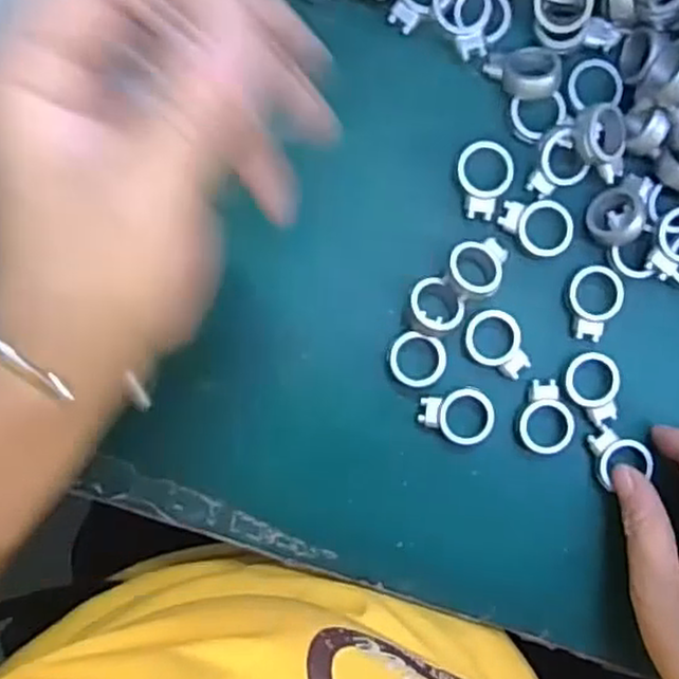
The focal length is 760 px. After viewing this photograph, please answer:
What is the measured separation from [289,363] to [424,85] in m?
0.142

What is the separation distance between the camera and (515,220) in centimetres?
34.4

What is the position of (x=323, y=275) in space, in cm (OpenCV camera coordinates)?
(-0.5, -2.8, 35.2)

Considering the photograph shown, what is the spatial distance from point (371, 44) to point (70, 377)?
0.210 m

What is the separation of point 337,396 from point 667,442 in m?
0.153

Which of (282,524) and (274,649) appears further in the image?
(282,524)

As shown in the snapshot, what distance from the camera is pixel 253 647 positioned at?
0.240m

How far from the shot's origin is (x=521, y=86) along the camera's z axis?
342 mm

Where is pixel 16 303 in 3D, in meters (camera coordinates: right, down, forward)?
(-0.087, -0.009, 0.224)

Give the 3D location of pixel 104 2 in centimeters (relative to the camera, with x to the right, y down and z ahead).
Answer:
(-5.4, -7.9, 19.5)

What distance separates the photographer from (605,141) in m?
0.342

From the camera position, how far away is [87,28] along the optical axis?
0.198 meters

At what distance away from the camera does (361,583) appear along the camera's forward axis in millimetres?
349

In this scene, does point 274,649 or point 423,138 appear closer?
point 274,649

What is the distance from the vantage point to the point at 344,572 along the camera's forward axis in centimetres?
34.9

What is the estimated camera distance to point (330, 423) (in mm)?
352

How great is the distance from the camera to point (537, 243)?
34.2cm

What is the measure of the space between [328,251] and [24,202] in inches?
6.29

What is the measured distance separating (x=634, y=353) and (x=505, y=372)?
6.3 cm

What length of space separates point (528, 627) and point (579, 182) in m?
0.212
